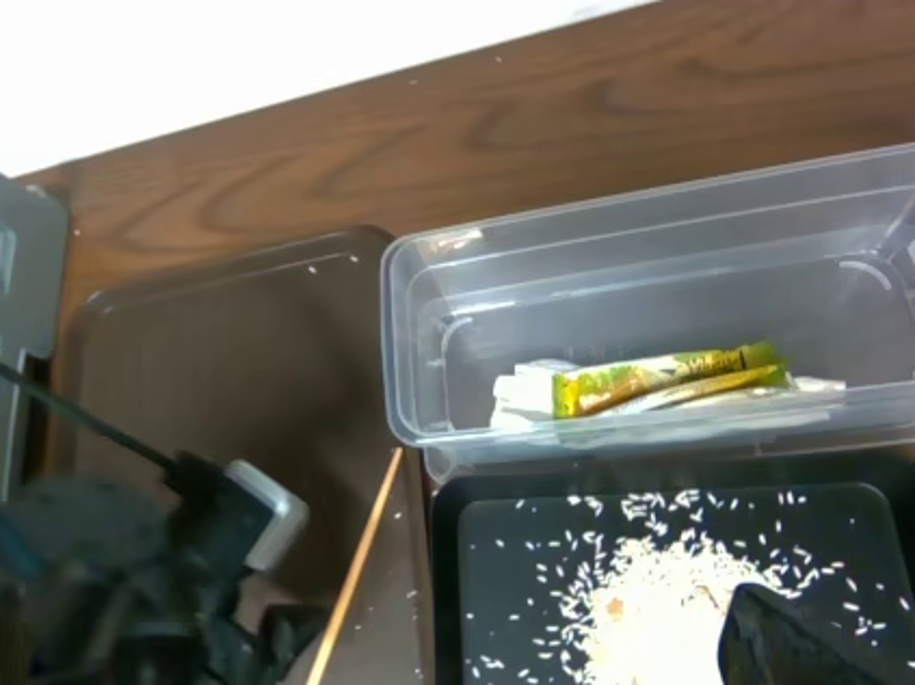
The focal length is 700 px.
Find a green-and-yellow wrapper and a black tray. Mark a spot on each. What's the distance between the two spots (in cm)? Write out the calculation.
Green-and-yellow wrapper: at (600, 387), depth ≈ 42.6 cm
Black tray: at (870, 487), depth ≈ 39.5 cm
Offset in the image plane ≈ 15.5 cm
Depth offset = 42.6 − 39.5 = 3.1 cm
Total distance = √(offset in the image plane² + depth offset²) = √(15.5² + 3.1²) = 15.8 cm
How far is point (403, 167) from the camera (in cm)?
57.1
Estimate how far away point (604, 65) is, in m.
0.55
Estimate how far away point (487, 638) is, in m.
0.43
